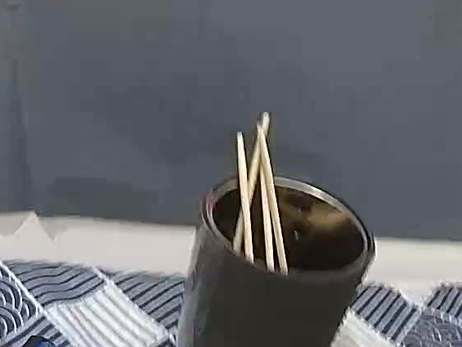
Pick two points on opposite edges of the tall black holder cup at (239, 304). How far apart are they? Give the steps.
True size ≈ 9.4 cm
Endpoints: (186, 293), (338, 327)
Size in pixels = √((338 − 186)² + (327 − 293)²) = 156 px
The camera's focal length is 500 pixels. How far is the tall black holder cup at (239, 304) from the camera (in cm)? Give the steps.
Distance from the camera = focal length × true size / size in pixels = 500 × 9.4 / 156 = 30.1 cm
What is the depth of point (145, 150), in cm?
46.2
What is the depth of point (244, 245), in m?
0.33
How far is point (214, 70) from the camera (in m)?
0.43
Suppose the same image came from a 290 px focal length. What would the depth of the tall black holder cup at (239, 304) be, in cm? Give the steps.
Distance from the camera = focal length × true size / size in pixels = 290 × 9.4 / 156 = 17.5 cm
